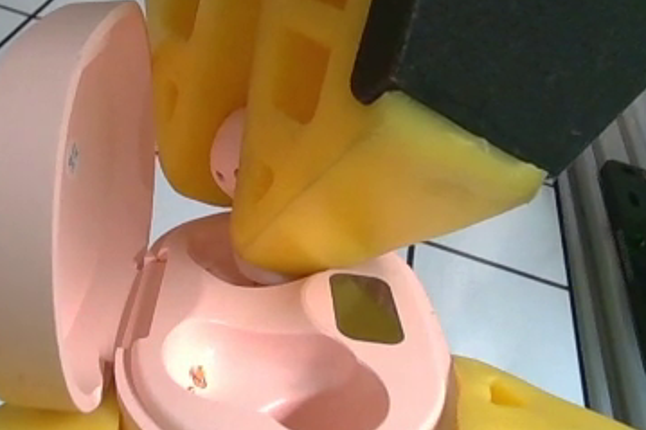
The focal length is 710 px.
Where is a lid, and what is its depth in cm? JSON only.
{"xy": [58, 209], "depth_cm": 6.3}
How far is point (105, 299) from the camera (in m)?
0.08
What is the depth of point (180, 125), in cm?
10.2
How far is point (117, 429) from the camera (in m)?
0.07
